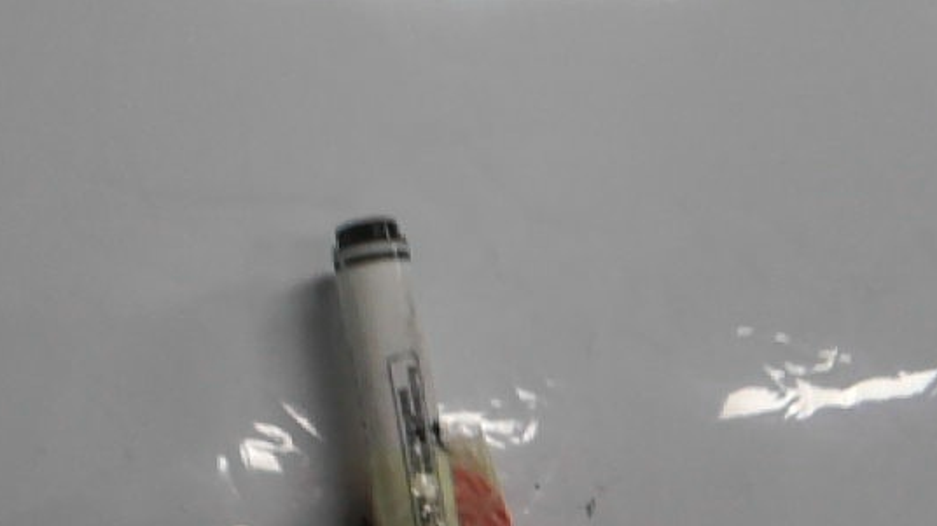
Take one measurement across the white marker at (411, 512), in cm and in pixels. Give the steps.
Physical size ~ 1.6 cm
Opposite edges: (375, 519), (453, 504)
Size in the image = sqrt((453 - 375)**2 + (519 - 504)**2) = 79 px
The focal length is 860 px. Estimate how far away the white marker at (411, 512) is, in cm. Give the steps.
Depth = focal length * physical size / size in the image = 860 * 1.6 / 79 = 17.4 cm
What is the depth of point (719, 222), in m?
0.216
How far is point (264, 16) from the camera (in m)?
0.188
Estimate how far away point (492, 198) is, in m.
0.199
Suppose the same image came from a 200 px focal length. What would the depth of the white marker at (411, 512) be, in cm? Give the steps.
Depth = focal length * physical size / size in the image = 200 * 1.6 / 79 = 4.1 cm
